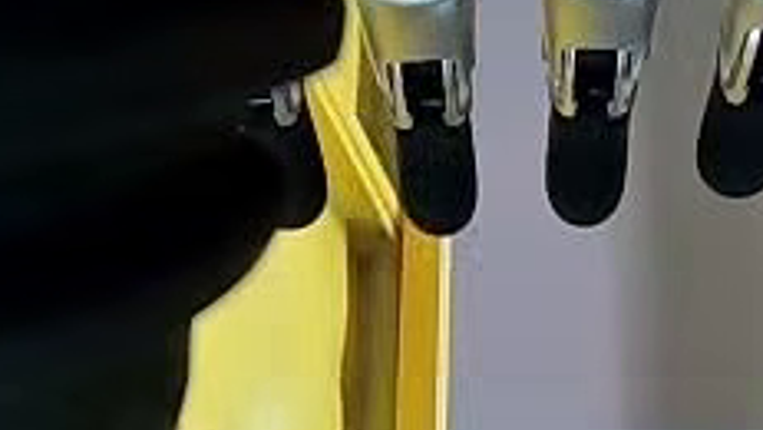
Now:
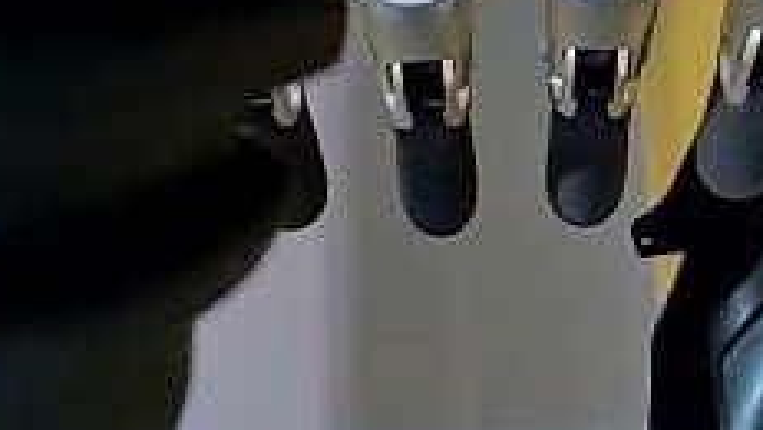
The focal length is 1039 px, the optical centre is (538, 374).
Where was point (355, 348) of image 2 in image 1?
[654, 345]
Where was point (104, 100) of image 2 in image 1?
on the gripper
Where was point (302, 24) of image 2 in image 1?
on the gripper
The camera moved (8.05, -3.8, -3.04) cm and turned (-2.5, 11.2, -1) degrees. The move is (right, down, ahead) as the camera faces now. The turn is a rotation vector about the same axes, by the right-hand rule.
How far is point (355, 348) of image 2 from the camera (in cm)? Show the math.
Same point in image 1: (654, 345)
Lens distortion: small
Corrected for the turn = (654, 345) rotated by (2.5, -11.2, 1) degrees = (451, 300)
Disparity in x = 451 - 355 = 96 px
Pixels from centre = 451 - 538 = -87 px
Depth = (focal length * move right - pixels from centre * move ahead) / disparity = (1039 * 8.05 - (-87) * (-3.04)) / 96 = (8363.95 - 264.48) / 96 = 8099.47 / 96 = 84.4 cm
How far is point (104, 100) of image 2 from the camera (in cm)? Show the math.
Same point in image 1: it moves with the camera, so can't triangulate
Depth by eye: about 5.2 cm
